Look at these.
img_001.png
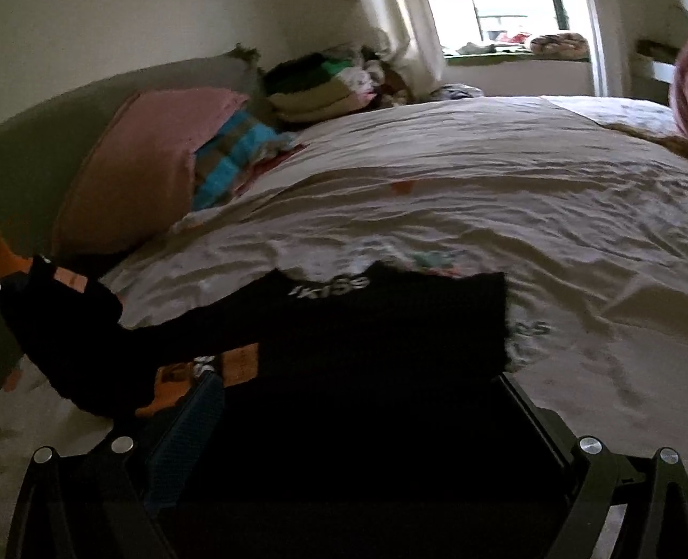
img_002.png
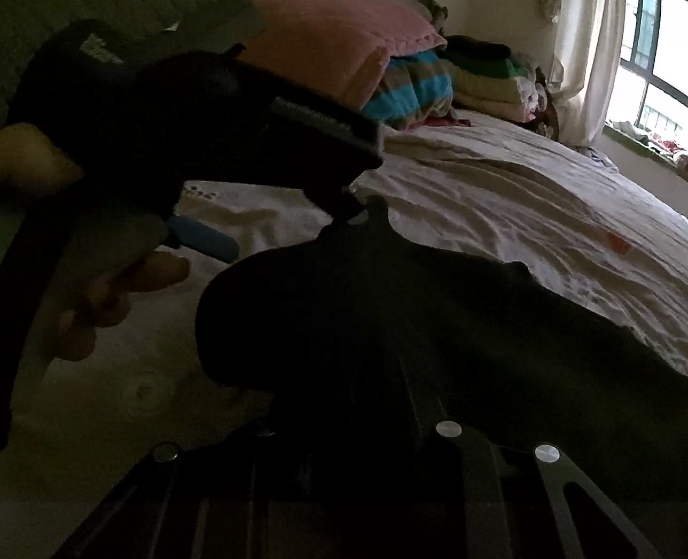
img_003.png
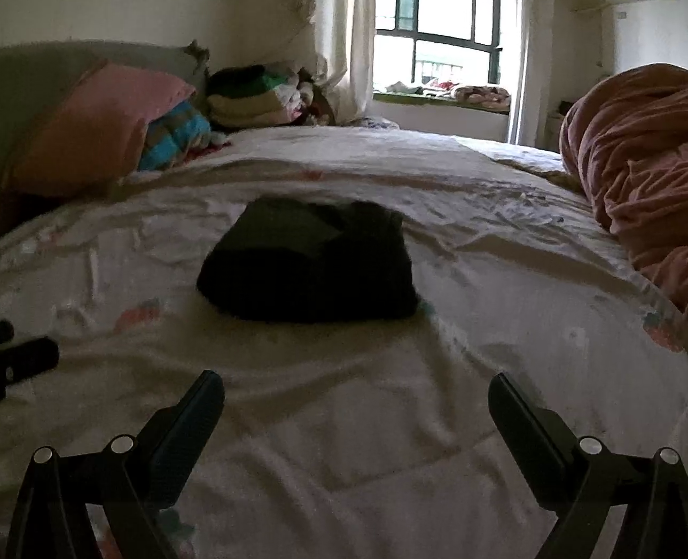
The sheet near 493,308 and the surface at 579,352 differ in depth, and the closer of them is the surface at 579,352.
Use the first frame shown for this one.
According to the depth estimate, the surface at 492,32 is 2204 mm from the camera.
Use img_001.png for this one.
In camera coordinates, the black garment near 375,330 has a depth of 286 mm.
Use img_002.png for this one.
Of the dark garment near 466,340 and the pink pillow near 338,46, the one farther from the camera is the pink pillow.
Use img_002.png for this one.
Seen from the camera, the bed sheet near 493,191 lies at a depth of 395 mm.
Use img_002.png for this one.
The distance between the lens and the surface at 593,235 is 340 mm.
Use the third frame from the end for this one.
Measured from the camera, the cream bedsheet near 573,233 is 319 mm away.
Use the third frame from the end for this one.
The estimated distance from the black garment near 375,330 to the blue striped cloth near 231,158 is 670 mm.
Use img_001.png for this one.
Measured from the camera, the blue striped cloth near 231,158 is 762 mm away.
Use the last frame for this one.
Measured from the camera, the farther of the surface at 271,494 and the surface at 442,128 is the surface at 442,128.
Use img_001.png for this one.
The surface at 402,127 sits 1010 mm from the camera.
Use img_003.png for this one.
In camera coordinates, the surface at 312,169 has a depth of 750 mm.
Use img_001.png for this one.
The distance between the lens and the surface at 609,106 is 838 mm.
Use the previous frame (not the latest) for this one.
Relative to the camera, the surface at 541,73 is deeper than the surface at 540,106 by 248 mm.
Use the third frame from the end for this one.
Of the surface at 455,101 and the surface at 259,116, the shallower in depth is the surface at 455,101.
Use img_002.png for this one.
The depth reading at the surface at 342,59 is 445 mm.
